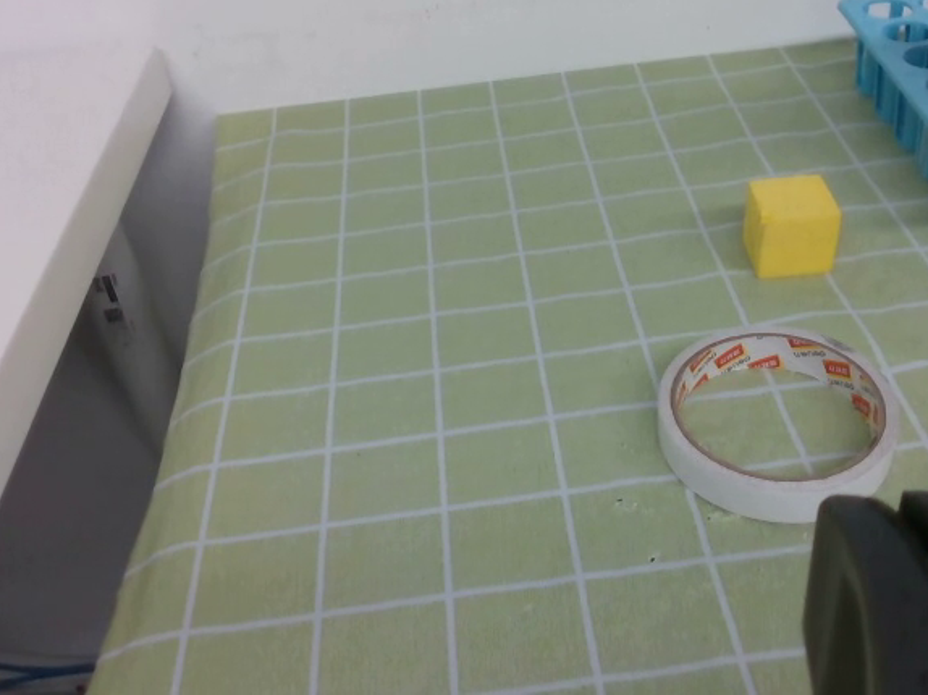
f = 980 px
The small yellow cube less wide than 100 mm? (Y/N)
Y
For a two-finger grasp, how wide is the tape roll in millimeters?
95 mm
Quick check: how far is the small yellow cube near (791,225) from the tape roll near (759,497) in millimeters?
162 mm
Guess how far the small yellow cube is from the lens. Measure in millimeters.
491 mm
